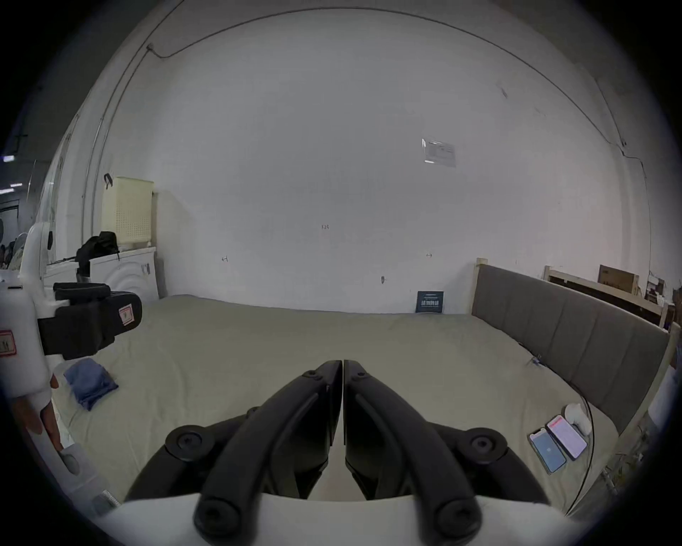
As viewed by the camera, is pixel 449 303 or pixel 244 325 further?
pixel 449 303

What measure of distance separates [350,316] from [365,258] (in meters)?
0.326

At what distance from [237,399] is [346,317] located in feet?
2.246

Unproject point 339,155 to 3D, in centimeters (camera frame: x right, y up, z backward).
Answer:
(-1.1, 65.9, -101.0)

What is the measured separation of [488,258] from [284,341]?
4.251 feet

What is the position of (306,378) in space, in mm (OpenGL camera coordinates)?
(-16, -48, -85)

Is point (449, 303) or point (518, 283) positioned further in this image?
point (449, 303)

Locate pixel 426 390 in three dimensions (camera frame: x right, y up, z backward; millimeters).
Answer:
(244, -332, -479)

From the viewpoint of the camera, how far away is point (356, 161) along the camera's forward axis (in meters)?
1.016

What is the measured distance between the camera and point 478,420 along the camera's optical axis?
0.334 meters

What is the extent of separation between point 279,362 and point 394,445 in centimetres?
64.4

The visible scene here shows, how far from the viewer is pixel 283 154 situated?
1.008 m

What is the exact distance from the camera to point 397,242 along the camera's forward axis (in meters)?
1.095

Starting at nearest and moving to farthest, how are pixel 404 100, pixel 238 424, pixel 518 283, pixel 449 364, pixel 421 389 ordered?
pixel 238 424 → pixel 421 389 → pixel 449 364 → pixel 518 283 → pixel 404 100

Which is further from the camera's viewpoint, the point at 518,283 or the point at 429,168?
the point at 429,168

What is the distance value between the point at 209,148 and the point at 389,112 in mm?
1182

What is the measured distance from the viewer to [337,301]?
3.796ft

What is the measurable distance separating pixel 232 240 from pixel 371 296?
2.964ft

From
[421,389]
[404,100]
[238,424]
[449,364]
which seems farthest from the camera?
[404,100]

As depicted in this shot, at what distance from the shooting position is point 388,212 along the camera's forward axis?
1.066m

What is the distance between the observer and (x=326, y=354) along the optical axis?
67.2cm

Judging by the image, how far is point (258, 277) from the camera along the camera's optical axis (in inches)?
44.93

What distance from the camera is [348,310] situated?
1166mm
